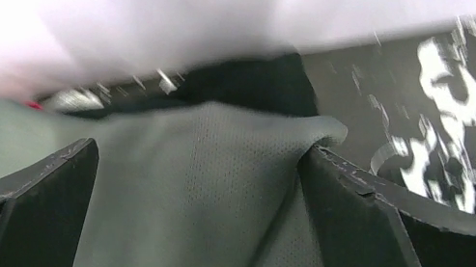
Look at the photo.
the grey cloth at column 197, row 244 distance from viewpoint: 13.6 centimetres
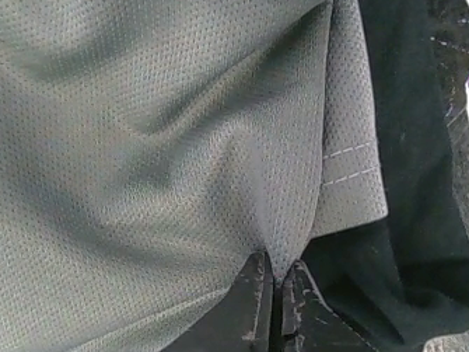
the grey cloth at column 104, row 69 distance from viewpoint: 14.2 centimetres
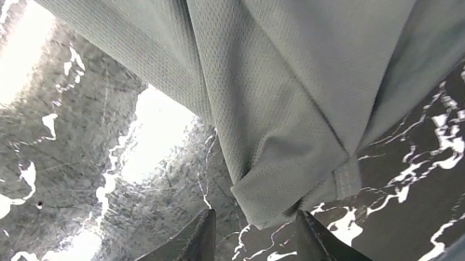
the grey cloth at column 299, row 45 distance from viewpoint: 14.5 centimetres
